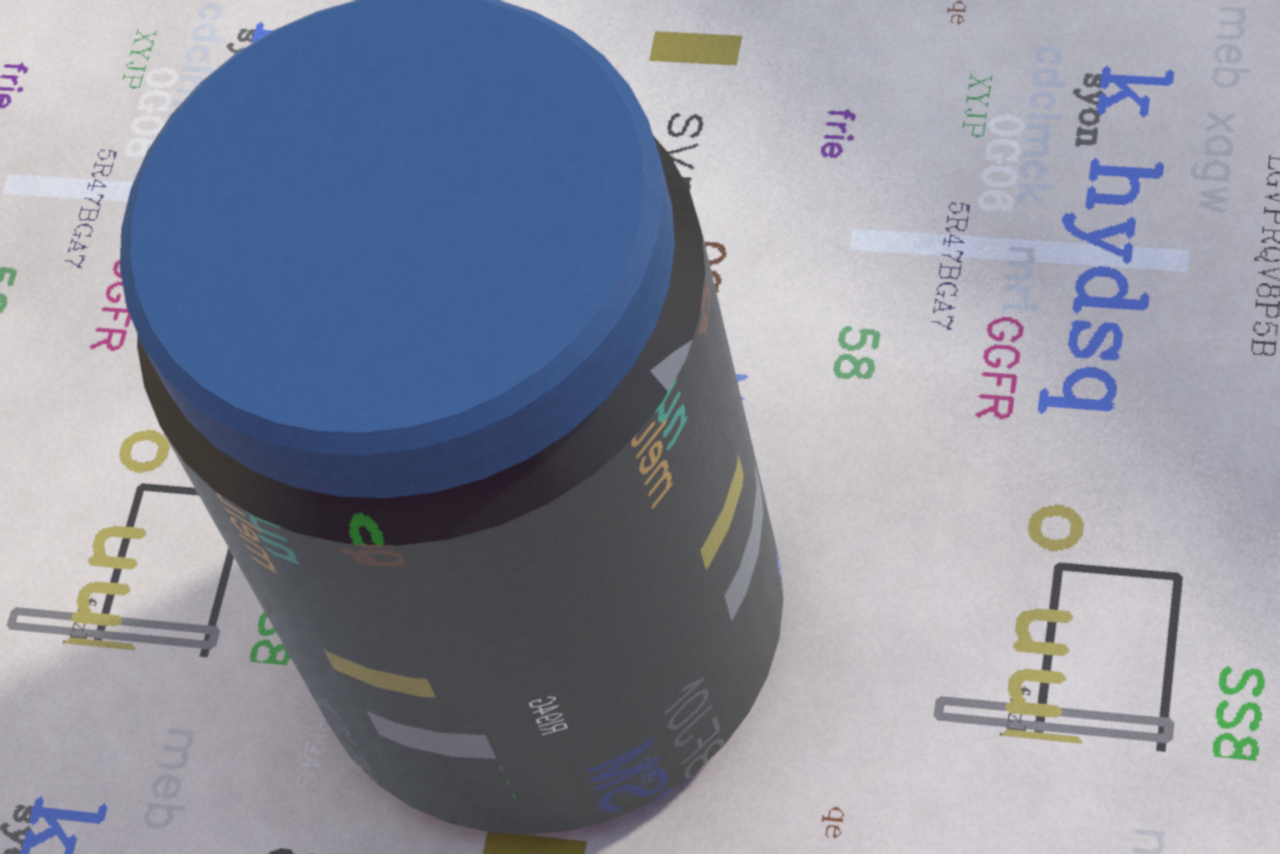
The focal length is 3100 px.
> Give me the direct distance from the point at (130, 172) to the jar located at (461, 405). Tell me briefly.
I get 19.6 centimetres.
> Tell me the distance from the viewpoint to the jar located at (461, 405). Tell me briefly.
Depth: 37.4 centimetres.
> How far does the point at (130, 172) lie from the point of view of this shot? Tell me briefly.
It's roughly 55.2 centimetres from the lens.
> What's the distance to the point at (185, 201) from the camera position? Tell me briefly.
Roughly 39.5 centimetres.
